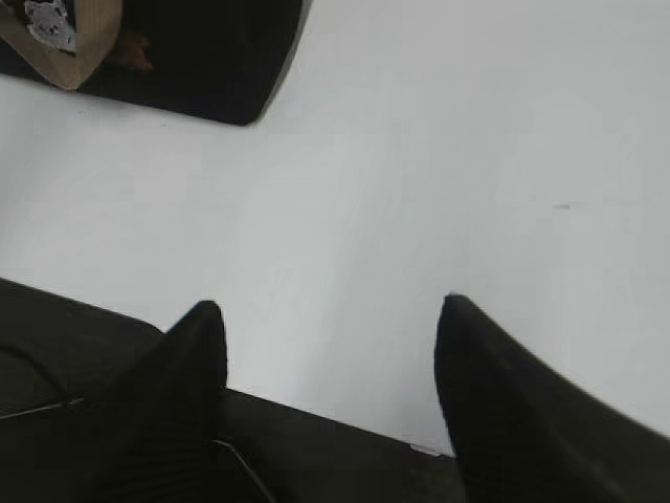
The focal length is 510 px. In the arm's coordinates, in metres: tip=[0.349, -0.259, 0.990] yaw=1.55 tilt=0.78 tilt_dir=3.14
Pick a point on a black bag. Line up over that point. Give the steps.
Black bag: at (209, 63)
Spot straight below the gripper: (332, 391)
Offset right in the picture ≈ -0.079 m
Offset up in the picture ≈ 0.207 m
Picture right, in the arm's axes = (cos(yaw), sin(yaw)) = (cos(1.55), sin(1.55)) = (0.021, 1.000)
Picture up, in the arm's axes = (-sin(yaw), cos(yaw)) = (-1.000, 0.021)
Move = offset right × picture right + offset up × picture up = -0.079 × (0.021, 1.000) + 0.207 × (-1.000, 0.021) = (-0.209, -0.075) m
New position = tip + move = (0.349, -0.259) + (-0.209, -0.075) = (0.140, -0.334) m
Distance to move = √((-0.209)² + (-0.075)²) = 0.222 m
Already lined up (within 0.02 m)? 0.222 ≥ 0.02, so no
